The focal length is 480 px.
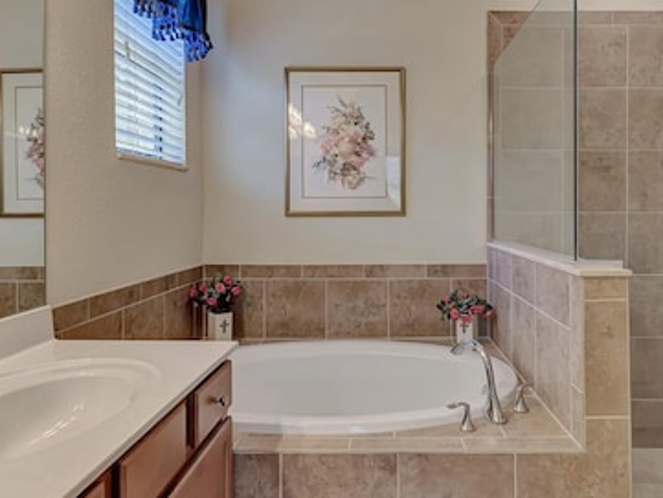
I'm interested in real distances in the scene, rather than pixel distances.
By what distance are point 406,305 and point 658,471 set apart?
1349 millimetres

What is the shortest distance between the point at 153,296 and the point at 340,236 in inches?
38.0

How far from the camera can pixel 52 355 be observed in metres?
1.34

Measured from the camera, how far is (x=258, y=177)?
2592 mm

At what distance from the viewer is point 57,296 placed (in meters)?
1.50

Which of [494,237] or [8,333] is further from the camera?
[494,237]

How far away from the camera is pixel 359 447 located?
1461mm

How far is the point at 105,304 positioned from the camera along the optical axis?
172cm

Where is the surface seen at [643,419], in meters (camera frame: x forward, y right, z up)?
(2.25, 1.54, -0.84)

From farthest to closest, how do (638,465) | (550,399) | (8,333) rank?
(638,465) → (550,399) → (8,333)

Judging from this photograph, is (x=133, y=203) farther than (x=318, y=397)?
No

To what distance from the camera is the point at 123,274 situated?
6.09ft

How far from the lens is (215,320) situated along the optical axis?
2.49 meters

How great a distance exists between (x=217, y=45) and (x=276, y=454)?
6.65 feet

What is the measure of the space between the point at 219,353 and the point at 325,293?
130cm

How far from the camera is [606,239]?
77.4 inches

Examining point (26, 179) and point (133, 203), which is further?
point (133, 203)

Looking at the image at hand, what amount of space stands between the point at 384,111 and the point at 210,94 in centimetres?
93

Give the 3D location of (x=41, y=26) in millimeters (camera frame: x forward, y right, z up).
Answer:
(1365, -788, 617)

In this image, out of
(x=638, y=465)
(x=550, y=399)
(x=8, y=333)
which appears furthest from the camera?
(x=638, y=465)

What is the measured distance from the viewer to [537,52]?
1943 mm

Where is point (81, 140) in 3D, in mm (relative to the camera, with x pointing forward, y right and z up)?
(1572, -772, 348)

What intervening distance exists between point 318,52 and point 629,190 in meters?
1.76
